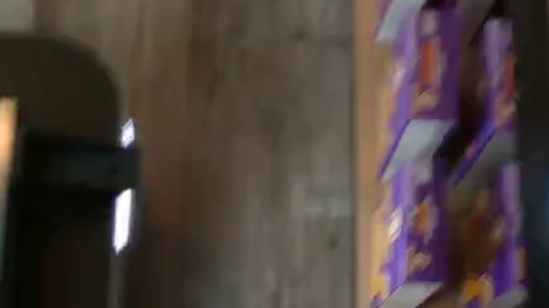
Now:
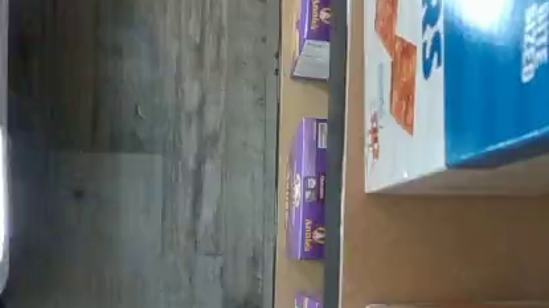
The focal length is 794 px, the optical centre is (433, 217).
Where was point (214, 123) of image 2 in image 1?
out of view
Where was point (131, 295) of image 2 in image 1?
out of view
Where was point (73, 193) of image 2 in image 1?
out of view
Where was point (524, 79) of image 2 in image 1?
out of view
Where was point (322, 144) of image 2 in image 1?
out of view
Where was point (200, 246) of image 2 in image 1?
out of view
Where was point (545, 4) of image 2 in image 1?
out of view
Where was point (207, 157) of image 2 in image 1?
out of view
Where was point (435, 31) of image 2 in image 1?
out of view
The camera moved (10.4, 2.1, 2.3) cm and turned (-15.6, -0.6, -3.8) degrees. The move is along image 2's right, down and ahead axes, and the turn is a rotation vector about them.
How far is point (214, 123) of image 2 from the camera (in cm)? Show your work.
Match in image 1: out of view, so can't triangulate
Depth ≈ 101.5 cm
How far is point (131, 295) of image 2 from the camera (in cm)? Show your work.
Match in image 1: out of view, so can't triangulate
Depth ≈ 98.5 cm
